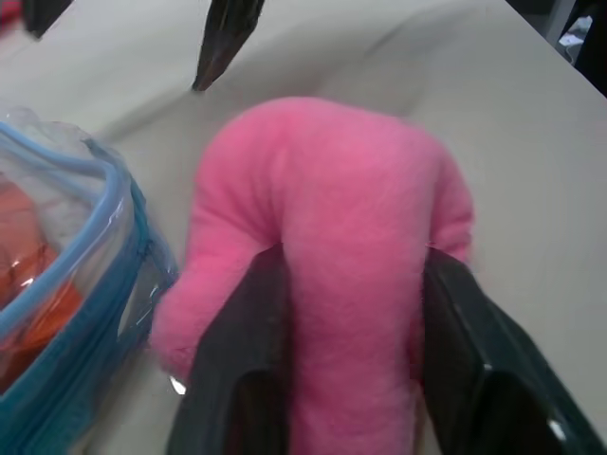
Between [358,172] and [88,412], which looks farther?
[88,412]

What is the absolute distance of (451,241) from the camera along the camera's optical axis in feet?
0.313

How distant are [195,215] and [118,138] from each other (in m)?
0.144

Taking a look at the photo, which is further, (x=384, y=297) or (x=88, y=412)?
(x=88, y=412)

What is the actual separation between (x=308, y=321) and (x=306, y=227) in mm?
19

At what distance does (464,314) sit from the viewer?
2.50 inches

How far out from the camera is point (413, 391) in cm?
7.5

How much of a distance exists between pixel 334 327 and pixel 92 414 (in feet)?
0.283

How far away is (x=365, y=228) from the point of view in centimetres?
7.2

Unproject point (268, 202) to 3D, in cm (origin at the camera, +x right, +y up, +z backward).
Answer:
(-0.8, 0.7, -9.3)

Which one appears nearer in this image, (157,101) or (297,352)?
(297,352)

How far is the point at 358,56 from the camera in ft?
0.860

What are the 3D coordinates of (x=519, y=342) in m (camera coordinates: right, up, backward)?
(0.036, -0.019, -0.062)

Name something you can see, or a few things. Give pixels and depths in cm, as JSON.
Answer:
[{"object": "pink plush", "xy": [332, 217], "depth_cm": 7.4}]

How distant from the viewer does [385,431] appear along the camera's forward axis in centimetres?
7.1

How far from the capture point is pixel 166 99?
9.71 inches

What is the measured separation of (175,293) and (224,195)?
2.8 centimetres

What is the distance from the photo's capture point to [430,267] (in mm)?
74
